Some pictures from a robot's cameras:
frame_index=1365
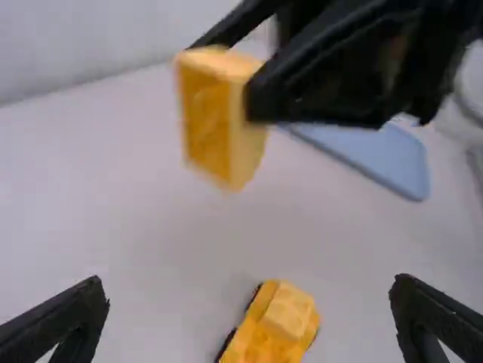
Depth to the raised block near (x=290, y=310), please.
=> Approximately 0.23 metres.
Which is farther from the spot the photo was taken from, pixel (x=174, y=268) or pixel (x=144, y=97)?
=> Pixel (x=144, y=97).
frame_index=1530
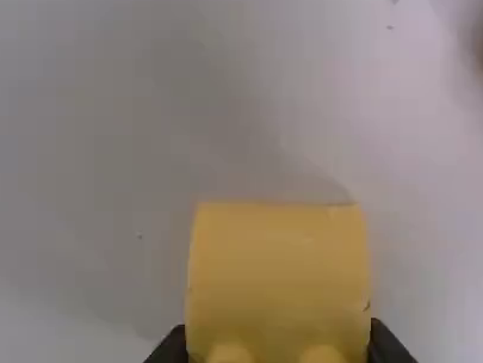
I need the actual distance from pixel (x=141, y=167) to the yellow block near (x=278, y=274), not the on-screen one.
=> Approximately 0.04 metres.
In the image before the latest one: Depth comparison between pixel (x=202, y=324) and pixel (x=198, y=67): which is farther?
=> Pixel (x=202, y=324).
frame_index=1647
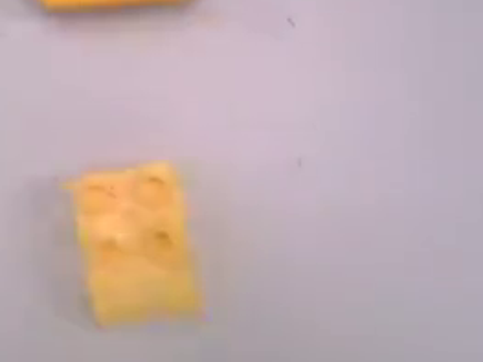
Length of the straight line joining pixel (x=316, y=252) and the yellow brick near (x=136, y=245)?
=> Approximately 0.06 metres.
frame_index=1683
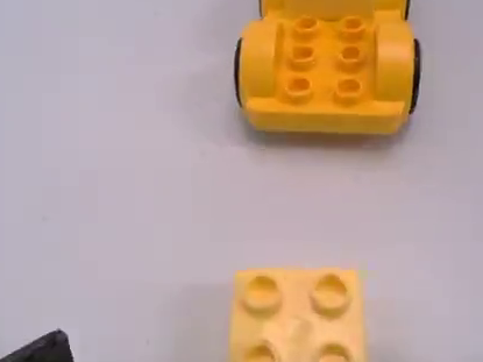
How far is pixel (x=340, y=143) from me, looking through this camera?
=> Approximately 0.16 metres.
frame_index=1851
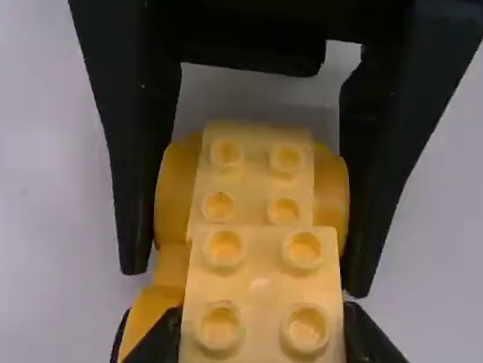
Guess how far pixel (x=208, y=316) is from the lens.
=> Approximately 0.09 metres.
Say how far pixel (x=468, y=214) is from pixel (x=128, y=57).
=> Approximately 0.13 metres.
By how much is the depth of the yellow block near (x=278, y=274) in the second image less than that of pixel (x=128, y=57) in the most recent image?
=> 0.03 metres.
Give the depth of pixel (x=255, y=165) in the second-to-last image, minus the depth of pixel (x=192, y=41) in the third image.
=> -0.08 metres.
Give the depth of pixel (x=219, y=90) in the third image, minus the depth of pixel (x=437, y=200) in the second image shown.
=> 0.15 metres.
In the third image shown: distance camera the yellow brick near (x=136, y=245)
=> Approximately 0.21 metres.
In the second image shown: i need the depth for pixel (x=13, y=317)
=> Approximately 0.11 metres.
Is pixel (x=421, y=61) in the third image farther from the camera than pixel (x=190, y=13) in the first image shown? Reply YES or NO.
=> NO.
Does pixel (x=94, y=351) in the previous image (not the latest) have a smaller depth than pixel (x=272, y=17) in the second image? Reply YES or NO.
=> NO.
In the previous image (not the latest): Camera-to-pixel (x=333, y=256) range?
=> Approximately 0.14 metres.
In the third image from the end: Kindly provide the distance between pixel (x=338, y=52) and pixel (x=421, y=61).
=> Approximately 0.03 metres.
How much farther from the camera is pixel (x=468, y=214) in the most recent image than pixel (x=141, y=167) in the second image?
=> 0.07 metres.
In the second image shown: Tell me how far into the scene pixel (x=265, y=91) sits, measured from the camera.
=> Approximately 0.09 metres.
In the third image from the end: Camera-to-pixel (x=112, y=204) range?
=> Approximately 0.21 metres.
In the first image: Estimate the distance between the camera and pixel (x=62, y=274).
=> Approximately 0.23 metres.
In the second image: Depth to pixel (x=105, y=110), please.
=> Approximately 0.09 metres.
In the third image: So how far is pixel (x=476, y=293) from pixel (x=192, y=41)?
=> Approximately 0.12 metres.
